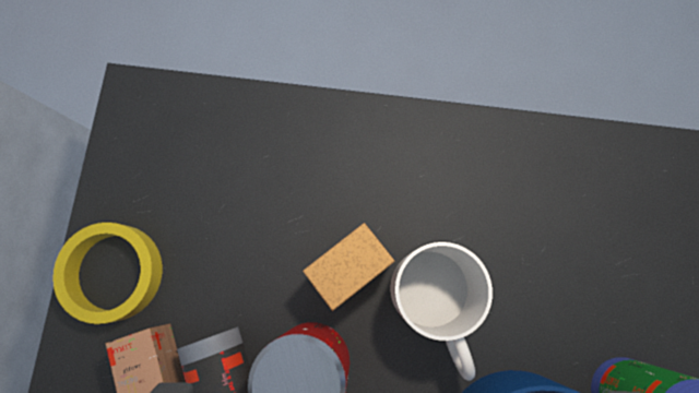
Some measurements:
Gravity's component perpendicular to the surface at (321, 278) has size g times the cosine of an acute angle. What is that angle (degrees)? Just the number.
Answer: 0
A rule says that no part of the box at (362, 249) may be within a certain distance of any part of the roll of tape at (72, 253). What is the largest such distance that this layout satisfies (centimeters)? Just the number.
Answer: 15.3
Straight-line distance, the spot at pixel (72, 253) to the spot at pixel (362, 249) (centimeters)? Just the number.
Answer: 29.1
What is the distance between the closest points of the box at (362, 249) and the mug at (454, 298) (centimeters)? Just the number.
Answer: 0.7
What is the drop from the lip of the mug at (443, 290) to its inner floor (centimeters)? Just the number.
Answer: 7.7
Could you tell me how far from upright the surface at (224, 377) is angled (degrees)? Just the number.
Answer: 63
